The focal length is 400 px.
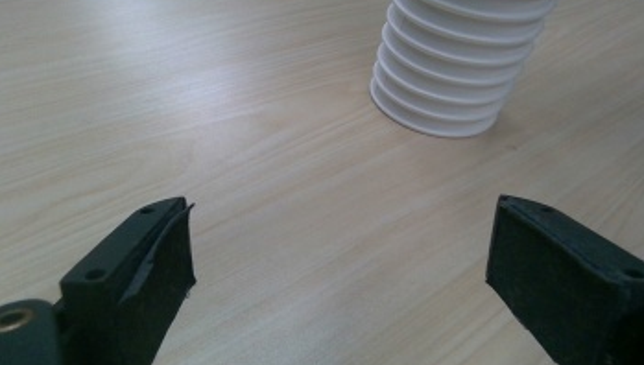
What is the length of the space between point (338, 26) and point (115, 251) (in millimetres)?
321

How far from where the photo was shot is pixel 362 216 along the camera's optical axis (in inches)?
8.05

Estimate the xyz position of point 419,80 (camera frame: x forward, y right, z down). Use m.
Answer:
(0.239, 0.057, -0.060)

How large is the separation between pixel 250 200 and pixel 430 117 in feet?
0.40

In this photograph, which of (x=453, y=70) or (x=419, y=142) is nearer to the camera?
(x=453, y=70)

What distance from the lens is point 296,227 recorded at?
0.640 ft

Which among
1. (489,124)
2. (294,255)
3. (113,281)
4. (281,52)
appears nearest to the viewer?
(113,281)

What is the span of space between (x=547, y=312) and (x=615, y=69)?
361mm

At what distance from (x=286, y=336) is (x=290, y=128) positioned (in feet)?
0.43

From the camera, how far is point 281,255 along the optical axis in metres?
0.18

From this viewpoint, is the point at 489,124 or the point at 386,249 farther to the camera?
the point at 489,124

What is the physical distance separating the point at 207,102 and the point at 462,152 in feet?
0.53

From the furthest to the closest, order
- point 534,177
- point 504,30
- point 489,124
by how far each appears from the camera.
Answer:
point 489,124, point 534,177, point 504,30

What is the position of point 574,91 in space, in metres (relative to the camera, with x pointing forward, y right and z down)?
(0.318, 0.194, -0.070)

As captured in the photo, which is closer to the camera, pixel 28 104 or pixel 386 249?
pixel 386 249

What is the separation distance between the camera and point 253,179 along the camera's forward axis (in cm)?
21.4

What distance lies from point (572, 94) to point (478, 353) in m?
0.24

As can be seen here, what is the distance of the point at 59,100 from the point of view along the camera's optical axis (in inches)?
9.45

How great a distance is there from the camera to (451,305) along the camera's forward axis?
176 millimetres

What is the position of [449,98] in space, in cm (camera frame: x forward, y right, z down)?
(23.9, 7.4, -4.9)

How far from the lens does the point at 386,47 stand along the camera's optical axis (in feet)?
0.81

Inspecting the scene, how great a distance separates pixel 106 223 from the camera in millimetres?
182

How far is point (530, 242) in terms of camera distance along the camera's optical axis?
8.4 cm
